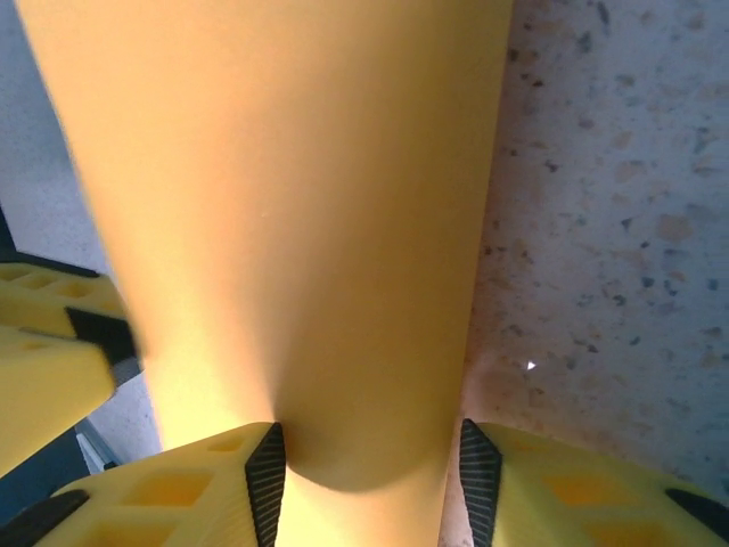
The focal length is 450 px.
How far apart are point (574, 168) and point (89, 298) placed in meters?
0.133

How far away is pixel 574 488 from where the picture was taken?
6.8 centimetres

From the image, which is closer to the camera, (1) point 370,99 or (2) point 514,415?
(1) point 370,99

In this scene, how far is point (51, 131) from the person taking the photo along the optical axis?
0.928 feet

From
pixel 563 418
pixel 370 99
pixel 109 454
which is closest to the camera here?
pixel 370 99

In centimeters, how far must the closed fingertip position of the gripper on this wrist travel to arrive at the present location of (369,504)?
1.7

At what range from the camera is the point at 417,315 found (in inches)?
3.14

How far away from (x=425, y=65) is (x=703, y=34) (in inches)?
1.37

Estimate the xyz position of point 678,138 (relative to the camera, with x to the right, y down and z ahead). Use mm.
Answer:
(43, -19, 61)

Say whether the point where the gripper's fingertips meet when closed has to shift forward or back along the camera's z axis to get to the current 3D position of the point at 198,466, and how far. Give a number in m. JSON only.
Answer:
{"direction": "back", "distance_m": 0.023}

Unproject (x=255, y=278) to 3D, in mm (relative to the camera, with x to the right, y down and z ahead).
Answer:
(-19, 0, 78)

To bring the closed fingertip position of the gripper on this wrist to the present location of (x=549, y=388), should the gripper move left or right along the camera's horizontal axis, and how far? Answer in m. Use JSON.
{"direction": "right", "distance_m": 0.034}

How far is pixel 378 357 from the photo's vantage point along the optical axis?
0.266 ft

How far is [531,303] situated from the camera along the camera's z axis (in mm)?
83

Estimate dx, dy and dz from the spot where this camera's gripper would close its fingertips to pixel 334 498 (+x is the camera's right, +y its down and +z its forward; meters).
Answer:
(-0.008, 0.014, 0.005)

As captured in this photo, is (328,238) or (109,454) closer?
(328,238)

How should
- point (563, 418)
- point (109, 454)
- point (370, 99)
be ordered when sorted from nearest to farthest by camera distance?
point (370, 99)
point (563, 418)
point (109, 454)

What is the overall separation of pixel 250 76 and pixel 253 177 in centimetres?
1.4

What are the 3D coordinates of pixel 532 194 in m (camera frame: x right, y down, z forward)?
(0.029, -0.015, 0.077)

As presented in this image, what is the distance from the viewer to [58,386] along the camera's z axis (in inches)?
4.14

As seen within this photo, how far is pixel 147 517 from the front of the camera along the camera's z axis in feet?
0.186

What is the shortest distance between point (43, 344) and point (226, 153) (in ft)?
0.251

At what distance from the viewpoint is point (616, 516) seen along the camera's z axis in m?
0.056

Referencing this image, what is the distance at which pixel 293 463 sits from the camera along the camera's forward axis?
9.6cm

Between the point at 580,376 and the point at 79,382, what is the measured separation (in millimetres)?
113
